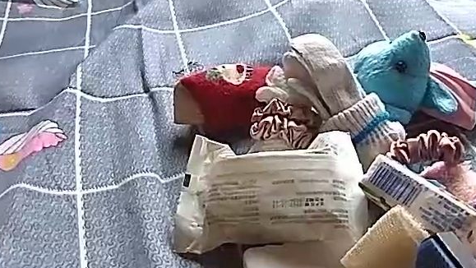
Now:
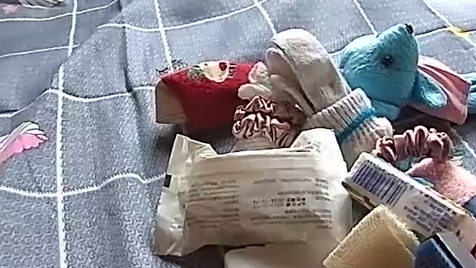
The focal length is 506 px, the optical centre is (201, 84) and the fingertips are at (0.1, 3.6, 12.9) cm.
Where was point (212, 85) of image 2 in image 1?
[230, 87]
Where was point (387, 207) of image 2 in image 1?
[403, 207]
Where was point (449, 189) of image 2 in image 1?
[460, 191]
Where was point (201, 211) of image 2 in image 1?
[220, 210]
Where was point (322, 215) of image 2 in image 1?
[340, 215]
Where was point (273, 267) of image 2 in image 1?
[291, 265]
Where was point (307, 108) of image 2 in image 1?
[323, 111]
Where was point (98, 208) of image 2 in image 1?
[117, 206]
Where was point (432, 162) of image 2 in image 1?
[444, 165]
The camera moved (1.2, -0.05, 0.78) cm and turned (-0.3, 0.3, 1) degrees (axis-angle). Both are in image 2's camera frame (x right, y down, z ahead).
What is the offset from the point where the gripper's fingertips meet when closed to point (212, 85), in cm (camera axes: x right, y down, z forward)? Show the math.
In image 1: (230, 87)
Lens distortion: small
Without the rotation = (230, 87) rotated by (0.3, -0.3, -1) degrees = (227, 84)
Disparity in x = 227 - 212 = 15 px
Pixels from centre = 227 - 201 = 26 px
Depth = (focal length * move right - pixels from centre * move ahead) / disparity = (506 * 1.2 - 26 * 0.78) / 15 = (607.2 - 20.28) / 15 = 586.92 / 15 = 39.1 cm
Right of the camera = (x - centre x) * depth / focal length = (212 - 201) * 39.1 / 506 = 0.9 cm
Down from the camera = (y - centre y) * depth / focal length = (85 - 84) * 39.1 / 506 = 0.1 cm
Offset = (right, down, depth) - fingertips = (0.9, 0.1, 39.1) - (0.1, 3.6, 12.9) = (0.8, -3.5, 26.2) cm
Between the fingers? no
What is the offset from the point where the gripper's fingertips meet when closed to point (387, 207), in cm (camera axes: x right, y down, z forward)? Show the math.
In image 1: (403, 207)
Lens distortion: too large to triangulate
Depth ≈ 24.8 cm
Right of the camera ≈ 9.8 cm
Down from the camera ≈ 6.5 cm
Offset = (right, down, depth) - fingertips = (9.8, 6.5, 24.8) - (0.1, 3.6, 12.9) = (9.7, 2.9, 11.9) cm
Between the fingers? no
